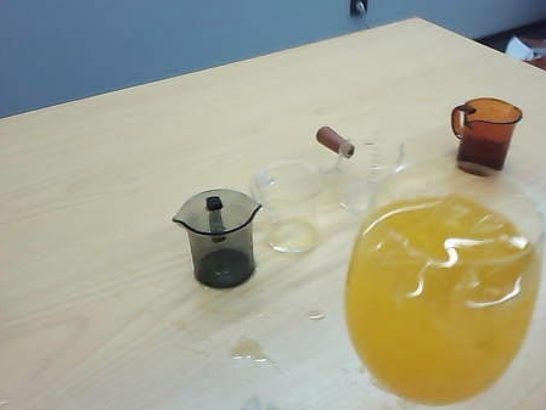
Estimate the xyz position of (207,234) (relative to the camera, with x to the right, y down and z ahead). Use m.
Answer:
(-0.048, 0.022, 0.411)

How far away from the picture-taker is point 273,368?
0.388 metres

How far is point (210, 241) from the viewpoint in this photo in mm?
419

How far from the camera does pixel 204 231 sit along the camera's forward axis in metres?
0.411

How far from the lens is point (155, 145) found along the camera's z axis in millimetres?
639

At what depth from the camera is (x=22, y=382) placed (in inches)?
15.30

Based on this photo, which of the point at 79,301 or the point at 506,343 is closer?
the point at 506,343

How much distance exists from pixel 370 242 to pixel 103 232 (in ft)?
1.157

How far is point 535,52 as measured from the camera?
8.862ft

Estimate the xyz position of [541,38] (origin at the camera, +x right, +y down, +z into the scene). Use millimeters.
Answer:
(1519, -943, 3062)

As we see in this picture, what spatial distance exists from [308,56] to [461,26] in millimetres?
2274

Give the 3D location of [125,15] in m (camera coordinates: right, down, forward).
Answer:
(-0.477, -0.618, 1.854)

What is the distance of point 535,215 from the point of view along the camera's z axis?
512 millimetres

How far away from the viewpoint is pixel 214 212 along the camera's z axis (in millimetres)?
463

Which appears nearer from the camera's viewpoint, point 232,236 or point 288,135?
point 232,236

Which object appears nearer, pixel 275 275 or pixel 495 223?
pixel 495 223

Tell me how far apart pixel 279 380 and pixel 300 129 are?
1.155 ft

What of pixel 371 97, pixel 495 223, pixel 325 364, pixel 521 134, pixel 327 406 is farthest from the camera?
pixel 371 97

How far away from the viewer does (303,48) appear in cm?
86.7

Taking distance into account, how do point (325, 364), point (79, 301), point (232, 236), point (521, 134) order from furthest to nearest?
point (521, 134) → point (79, 301) → point (232, 236) → point (325, 364)

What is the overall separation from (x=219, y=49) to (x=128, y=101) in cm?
146.7

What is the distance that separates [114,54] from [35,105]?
0.994ft

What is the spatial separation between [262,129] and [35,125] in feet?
0.878
